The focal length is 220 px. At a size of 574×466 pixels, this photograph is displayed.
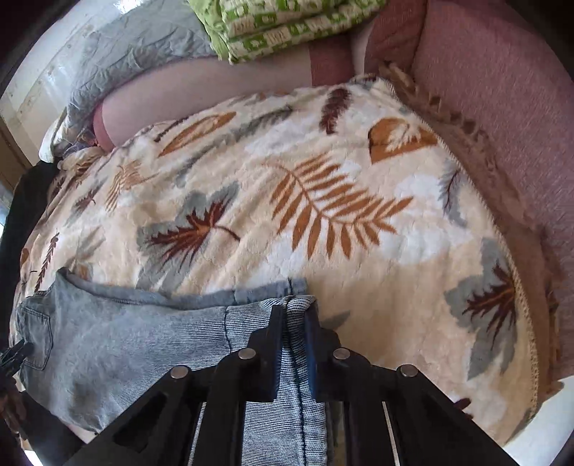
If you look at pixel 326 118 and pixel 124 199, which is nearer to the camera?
pixel 124 199

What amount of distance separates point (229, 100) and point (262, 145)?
0.911 ft

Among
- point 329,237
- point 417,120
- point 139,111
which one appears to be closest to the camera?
point 329,237

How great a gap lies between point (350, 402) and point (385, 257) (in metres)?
0.16

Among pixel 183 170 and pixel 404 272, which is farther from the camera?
pixel 183 170

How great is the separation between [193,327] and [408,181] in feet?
0.90

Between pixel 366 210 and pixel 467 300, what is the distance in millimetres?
140

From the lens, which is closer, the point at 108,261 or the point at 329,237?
the point at 329,237

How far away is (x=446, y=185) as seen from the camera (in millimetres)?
221

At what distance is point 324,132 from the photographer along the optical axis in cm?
29.1

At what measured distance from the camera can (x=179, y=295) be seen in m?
0.19

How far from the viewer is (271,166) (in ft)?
0.86

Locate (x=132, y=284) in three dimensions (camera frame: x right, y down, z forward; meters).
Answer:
(-0.187, 0.037, 0.210)

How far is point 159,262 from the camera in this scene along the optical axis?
8.67 inches

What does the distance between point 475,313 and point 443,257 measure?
6.6 centimetres

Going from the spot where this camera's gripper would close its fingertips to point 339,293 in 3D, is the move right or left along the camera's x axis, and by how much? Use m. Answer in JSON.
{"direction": "right", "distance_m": 0.040}

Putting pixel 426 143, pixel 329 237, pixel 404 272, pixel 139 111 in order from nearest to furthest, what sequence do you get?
1. pixel 404 272
2. pixel 329 237
3. pixel 426 143
4. pixel 139 111

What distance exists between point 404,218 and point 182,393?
23.3 centimetres

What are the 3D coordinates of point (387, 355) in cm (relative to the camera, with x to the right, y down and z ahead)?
(7.6, 8.0, 14.7)

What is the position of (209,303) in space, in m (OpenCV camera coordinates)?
(-0.071, 0.045, 0.182)

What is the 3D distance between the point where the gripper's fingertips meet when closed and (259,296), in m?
0.05

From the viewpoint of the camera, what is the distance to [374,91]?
0.36 m

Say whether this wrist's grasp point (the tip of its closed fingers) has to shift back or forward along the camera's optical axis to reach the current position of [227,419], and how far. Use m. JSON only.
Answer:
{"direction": "back", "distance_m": 0.087}

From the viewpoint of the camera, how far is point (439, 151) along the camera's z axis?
254 millimetres

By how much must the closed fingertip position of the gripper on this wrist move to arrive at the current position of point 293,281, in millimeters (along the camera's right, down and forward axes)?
(2, -12, 53)

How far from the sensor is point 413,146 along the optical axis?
0.26 meters

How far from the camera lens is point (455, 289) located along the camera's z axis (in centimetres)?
16.2
